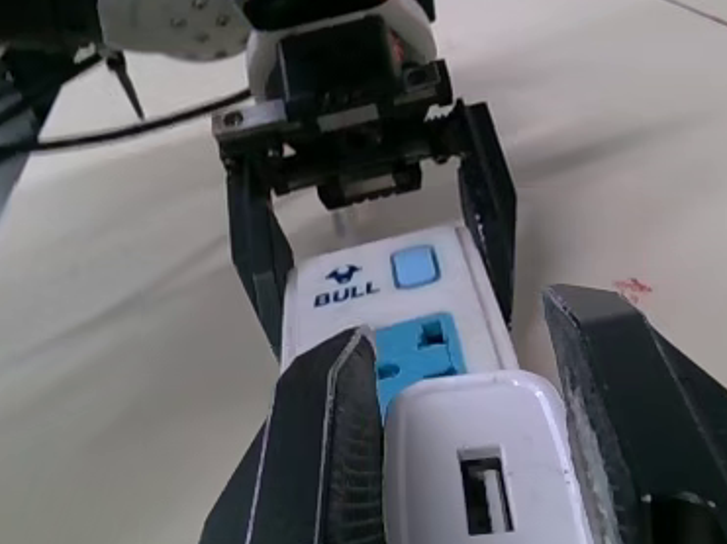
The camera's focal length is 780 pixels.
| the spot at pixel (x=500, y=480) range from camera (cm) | 9 |
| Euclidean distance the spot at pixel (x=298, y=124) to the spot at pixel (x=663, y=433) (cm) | 18 |
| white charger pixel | (x=479, y=509) |
